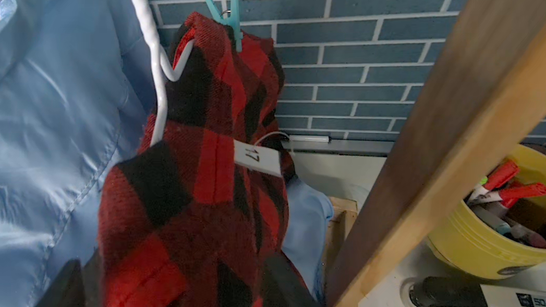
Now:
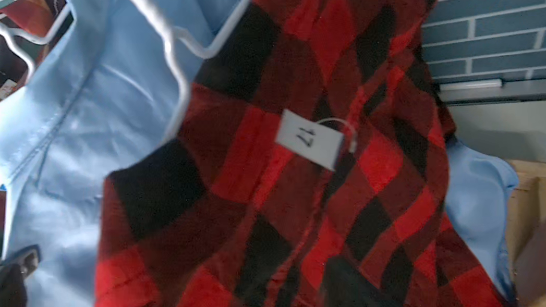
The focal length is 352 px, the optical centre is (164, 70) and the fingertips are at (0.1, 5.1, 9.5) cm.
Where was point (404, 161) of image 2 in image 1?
[266, 192]
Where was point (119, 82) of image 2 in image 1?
[39, 78]
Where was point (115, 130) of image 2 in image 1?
[28, 123]
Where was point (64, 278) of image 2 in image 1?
out of view
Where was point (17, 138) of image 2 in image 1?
out of view
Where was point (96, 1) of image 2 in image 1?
out of view
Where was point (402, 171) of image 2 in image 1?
[266, 199]
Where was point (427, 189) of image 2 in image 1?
[279, 216]
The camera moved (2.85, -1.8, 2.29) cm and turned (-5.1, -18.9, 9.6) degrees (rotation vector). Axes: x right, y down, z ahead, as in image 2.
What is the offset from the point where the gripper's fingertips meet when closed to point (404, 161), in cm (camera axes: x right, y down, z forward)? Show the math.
Match in image 1: (266, 192)
Lens distortion: small, but non-square pixels can throw off triangulation
Estimated depth ≈ 24.7 cm
Right of the camera ≈ 16.9 cm
Down from the camera ≈ 5.9 cm
Offset = (right, down, depth) - fingertips = (16.9, 5.9, 24.7) - (0.1, 5.1, 9.5) = (16.8, 0.8, 15.2) cm
Would the fingertips close on that exact spot? no
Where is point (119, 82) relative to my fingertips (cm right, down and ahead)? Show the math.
Match in image 1: (39, 78)
Lens distortion: small
Corrected for the turn = (39, 78) rotated by (5.1, 18.9, -9.6) degrees = (160, 57)
Parallax in x = 160 - 119 = 41 px
Pixels from centre = 160 - 164 = -4 px
Depth = (focal length * move right - pixels from centre * move ahead) / parallax = (352 * 2.85 - (-4) * 2.29) / 41 = (1003.2 - (-9.16)) / 41 = 1012.36 / 41 = 24.7 cm
Right of the camera = (x - centre x) * depth / focal length = (119 - 164) * 24.7 / 352 = -3.2 cm
Down from the camera = (y - centre y) * depth / focal length = (82 - 70) * 24.7 / 352 = 0.8 cm
Offset = (right, down, depth) - fingertips = (-3.2, 0.8, 24.7) - (0.1, 5.1, 9.5) = (-3.3, -4.3, 15.2) cm
Would the fingertips close on that exact spot? no
